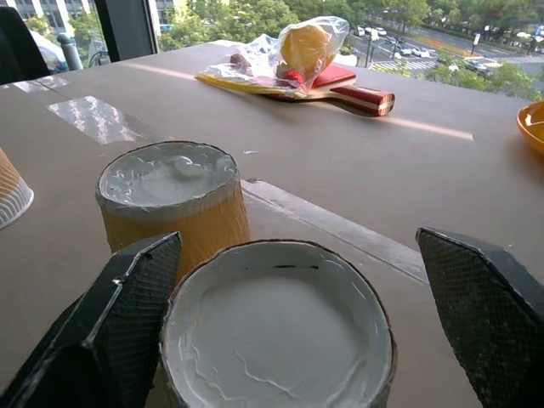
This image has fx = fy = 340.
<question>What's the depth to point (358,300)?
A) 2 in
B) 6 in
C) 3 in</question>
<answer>C</answer>
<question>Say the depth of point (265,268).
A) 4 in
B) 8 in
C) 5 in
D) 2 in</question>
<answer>A</answer>
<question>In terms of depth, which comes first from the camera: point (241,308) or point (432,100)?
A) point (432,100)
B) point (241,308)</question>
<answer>B</answer>
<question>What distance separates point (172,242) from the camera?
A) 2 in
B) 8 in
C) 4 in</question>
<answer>C</answer>
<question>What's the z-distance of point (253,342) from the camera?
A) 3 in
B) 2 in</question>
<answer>A</answer>
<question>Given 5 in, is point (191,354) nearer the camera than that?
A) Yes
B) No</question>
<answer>A</answer>
